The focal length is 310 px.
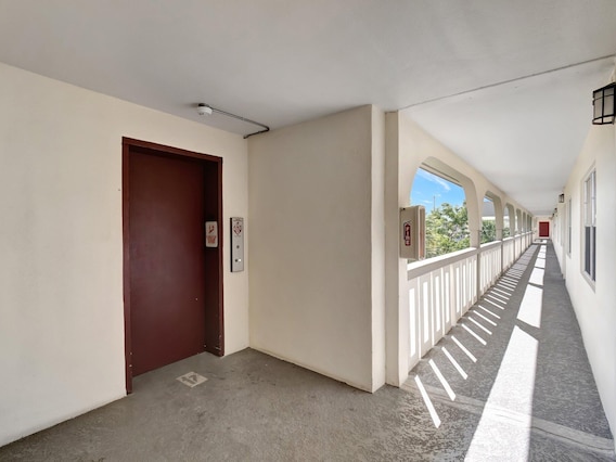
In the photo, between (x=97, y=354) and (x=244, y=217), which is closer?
(x=97, y=354)

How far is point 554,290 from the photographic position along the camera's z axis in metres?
6.90

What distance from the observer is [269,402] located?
8.56 ft

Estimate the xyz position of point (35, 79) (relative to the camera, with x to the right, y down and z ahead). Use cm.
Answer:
(-195, -108, 217)

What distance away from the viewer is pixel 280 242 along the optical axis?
3449mm

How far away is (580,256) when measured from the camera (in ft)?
14.3

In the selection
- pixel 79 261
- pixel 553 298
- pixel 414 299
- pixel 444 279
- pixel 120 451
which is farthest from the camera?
pixel 553 298

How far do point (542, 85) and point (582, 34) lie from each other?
71 cm

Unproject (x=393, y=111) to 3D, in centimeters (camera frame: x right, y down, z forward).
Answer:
(79, -112, 290)

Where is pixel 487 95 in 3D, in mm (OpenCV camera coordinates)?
(1456, -1098, 2551)

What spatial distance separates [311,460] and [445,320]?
9.55 ft

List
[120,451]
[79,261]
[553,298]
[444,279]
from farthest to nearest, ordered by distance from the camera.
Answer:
[553,298] > [444,279] > [79,261] > [120,451]

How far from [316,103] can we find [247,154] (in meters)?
1.33

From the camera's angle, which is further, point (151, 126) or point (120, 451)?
point (151, 126)

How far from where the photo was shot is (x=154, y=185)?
3.15m

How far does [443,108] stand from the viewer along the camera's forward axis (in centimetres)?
288

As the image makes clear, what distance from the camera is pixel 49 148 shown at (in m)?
2.25

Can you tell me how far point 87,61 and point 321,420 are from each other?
302 cm

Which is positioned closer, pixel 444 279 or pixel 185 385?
pixel 185 385

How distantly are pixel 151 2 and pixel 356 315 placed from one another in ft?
8.59

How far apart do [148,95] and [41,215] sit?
4.01 feet

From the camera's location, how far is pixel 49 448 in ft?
6.68

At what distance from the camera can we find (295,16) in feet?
5.20
